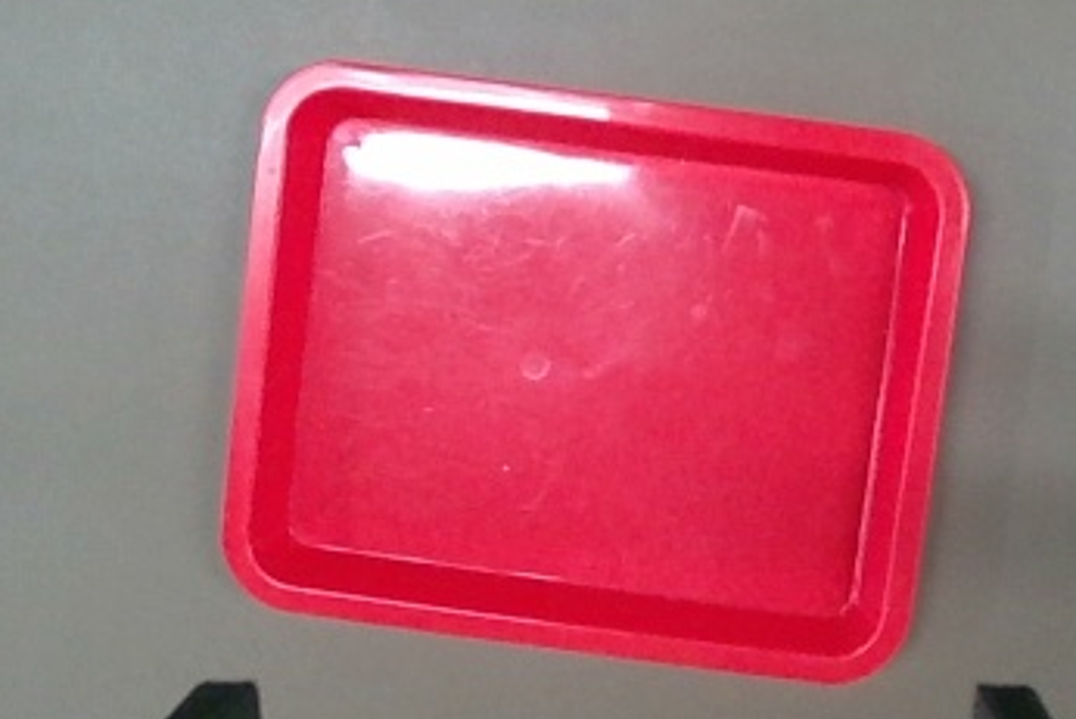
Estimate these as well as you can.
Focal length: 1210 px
the red tray at [592, 381] how wide
In mm, please. No need to be exact.
It's about 334 mm across.
depth of the red tray at [592, 381]
In mm, please. No need to be exact.
It's roughly 599 mm from the lens.
